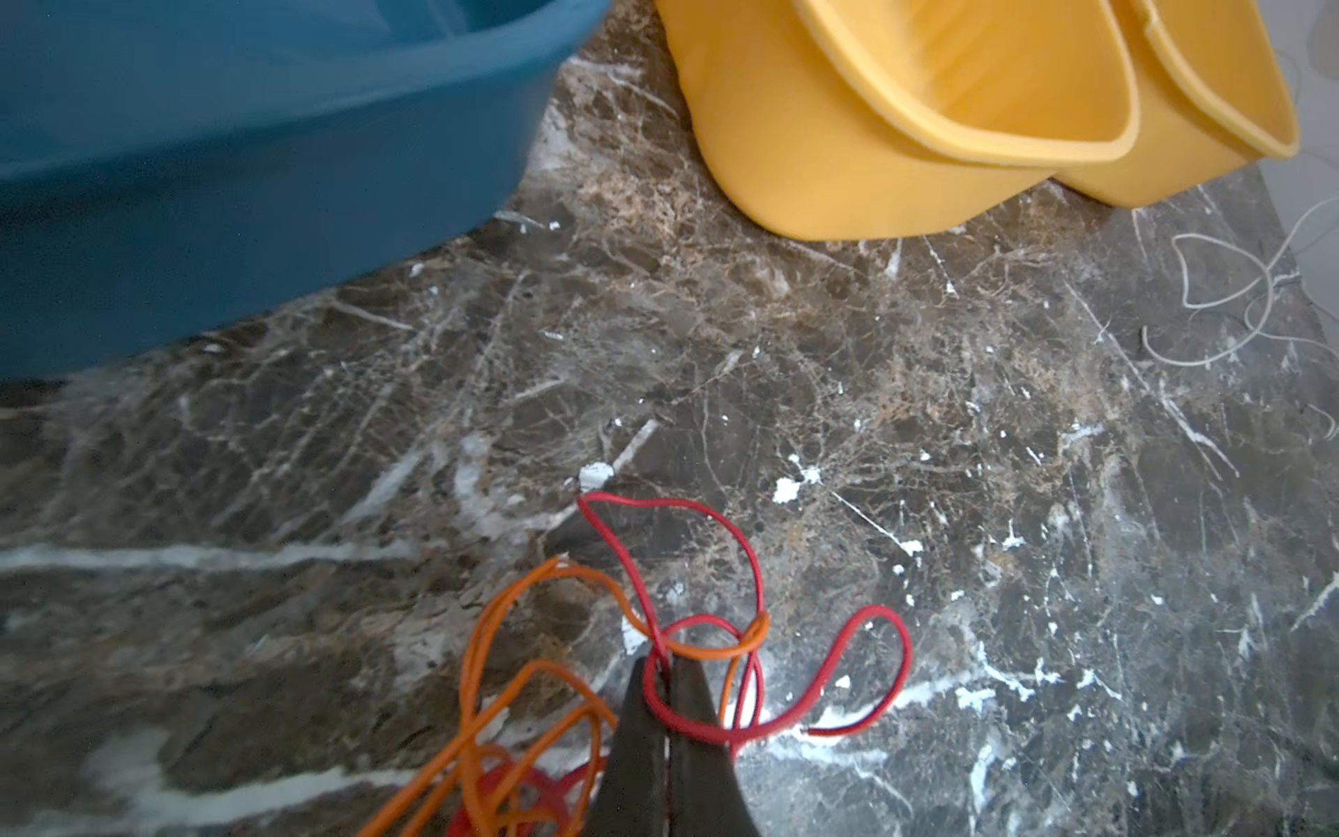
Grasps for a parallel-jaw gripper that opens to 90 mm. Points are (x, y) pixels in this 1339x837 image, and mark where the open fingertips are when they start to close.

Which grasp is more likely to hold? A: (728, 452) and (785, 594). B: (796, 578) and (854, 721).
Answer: B

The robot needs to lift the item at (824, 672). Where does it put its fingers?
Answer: [[805, 609], [843, 691]]

